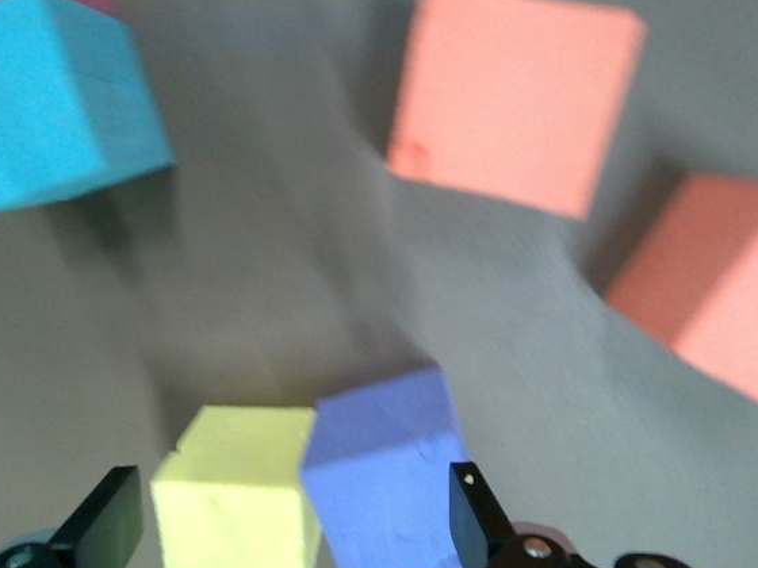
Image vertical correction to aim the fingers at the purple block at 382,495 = down
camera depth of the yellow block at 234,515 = 0.202m
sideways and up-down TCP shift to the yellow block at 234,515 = 0.026m to the left, then 0.036m down
